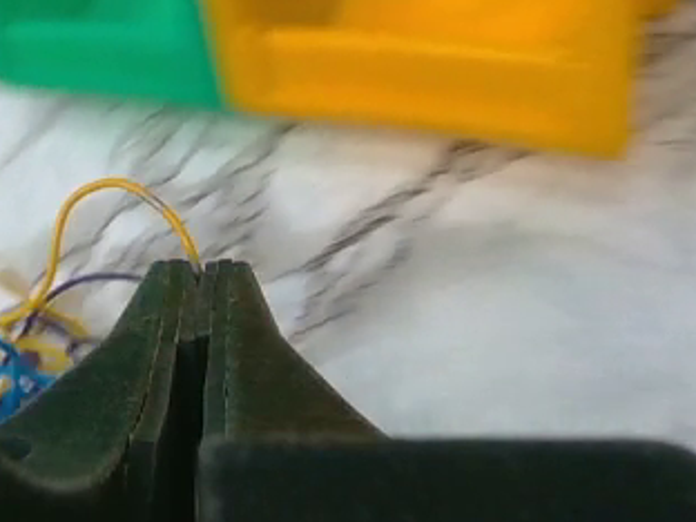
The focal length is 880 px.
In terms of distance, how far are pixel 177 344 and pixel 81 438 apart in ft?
0.09

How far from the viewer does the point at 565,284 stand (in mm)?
249

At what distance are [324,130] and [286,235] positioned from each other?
0.125ft

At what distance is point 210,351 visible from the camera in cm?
10.2

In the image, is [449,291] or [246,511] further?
[449,291]

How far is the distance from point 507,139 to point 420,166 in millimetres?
44

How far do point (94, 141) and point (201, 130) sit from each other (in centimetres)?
5.2

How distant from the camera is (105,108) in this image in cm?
34.2

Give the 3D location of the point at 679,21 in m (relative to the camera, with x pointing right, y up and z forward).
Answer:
(0.094, 0.069, 0.255)

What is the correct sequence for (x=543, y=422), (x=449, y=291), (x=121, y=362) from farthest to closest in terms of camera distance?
(x=449, y=291), (x=543, y=422), (x=121, y=362)

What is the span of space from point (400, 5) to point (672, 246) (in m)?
0.12

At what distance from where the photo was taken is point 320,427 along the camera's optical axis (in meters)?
0.08

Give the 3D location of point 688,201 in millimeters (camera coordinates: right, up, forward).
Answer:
(89, 16, 242)

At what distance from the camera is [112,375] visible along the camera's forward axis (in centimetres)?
9.3

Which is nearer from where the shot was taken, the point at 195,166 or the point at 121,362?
the point at 121,362

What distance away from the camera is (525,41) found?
27.0cm

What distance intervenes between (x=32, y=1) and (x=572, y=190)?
21.7cm

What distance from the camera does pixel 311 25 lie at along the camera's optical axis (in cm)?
28.5

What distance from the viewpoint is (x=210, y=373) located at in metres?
0.10

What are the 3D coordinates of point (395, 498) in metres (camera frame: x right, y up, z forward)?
(0.002, -0.009, 0.034)

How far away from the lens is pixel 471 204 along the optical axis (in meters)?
0.27

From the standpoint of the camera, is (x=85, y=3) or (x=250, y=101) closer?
(x=250, y=101)

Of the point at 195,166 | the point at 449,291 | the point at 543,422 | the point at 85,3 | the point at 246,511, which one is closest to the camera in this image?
the point at 246,511
